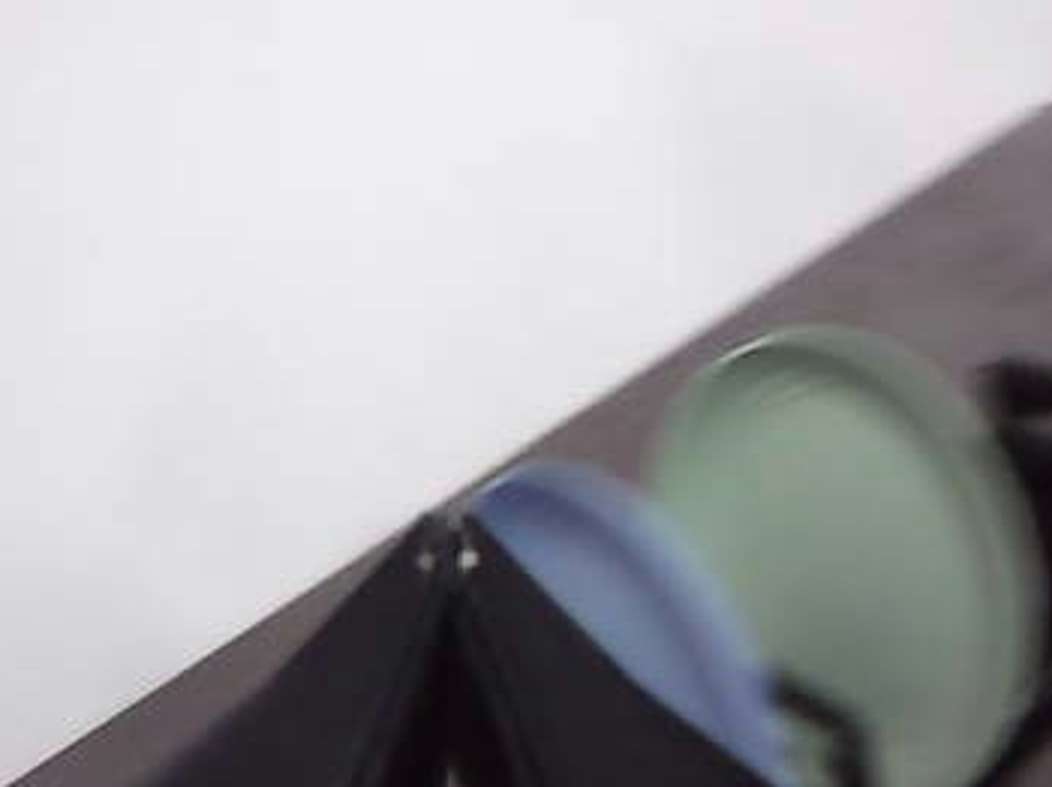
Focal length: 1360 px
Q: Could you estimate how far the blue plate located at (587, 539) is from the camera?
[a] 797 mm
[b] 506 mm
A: [b]
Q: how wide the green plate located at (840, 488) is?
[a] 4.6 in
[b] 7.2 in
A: [b]
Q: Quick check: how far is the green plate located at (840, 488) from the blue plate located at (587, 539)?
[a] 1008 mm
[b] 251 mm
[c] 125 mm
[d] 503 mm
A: [c]
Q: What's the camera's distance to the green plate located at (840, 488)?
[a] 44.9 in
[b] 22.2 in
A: [b]
